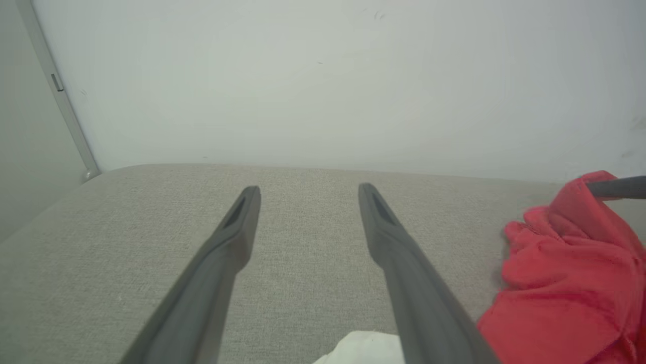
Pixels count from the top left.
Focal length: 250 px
<question>Of the two, the garment at pixel [570, 273] and the metal strip at pixel [65, 105], which one is farther back?</question>
<answer>The metal strip</answer>
<question>I'd like to know the distance between the metal strip at pixel [65, 105] and the garment at pixel [570, 273]. Roughly is fine.</question>
<answer>Around 87 cm</answer>
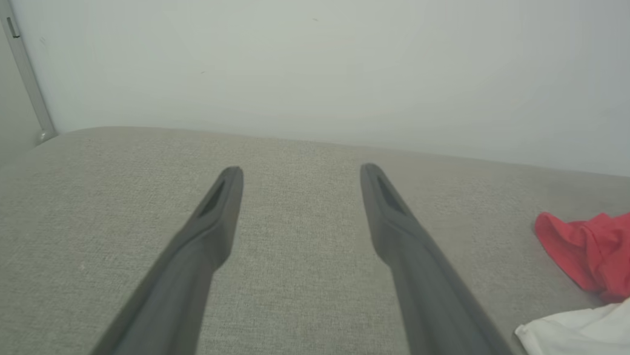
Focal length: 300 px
<question>Of the two, the point at [443, 211] and the garment at pixel [626, 252], which one is farther back?</question>
<answer>The point at [443, 211]</answer>
<question>I'd like to know the distance between the garment at pixel [626, 252] and the point at [474, 26]. Roughly is fine.</question>
<answer>Around 43 cm</answer>
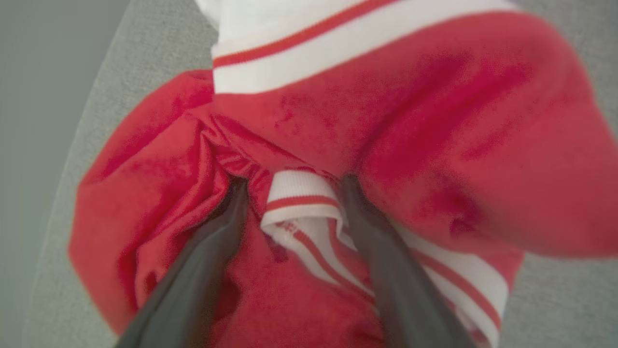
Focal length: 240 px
<question>I'd like to know the distance between the point at [93, 150] and the point at [155, 33]. Roughly is fine.</question>
<answer>Around 8 cm</answer>
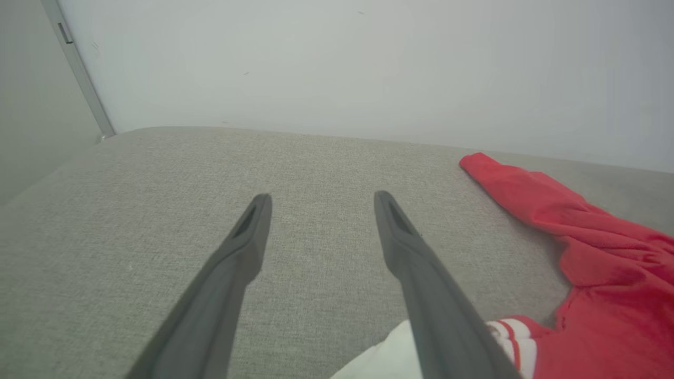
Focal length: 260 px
<question>I'd like to know the distance between the point at [280, 197] and the white wall at pixel [342, 63]. Roughly is fine.</question>
<answer>Around 34 cm</answer>
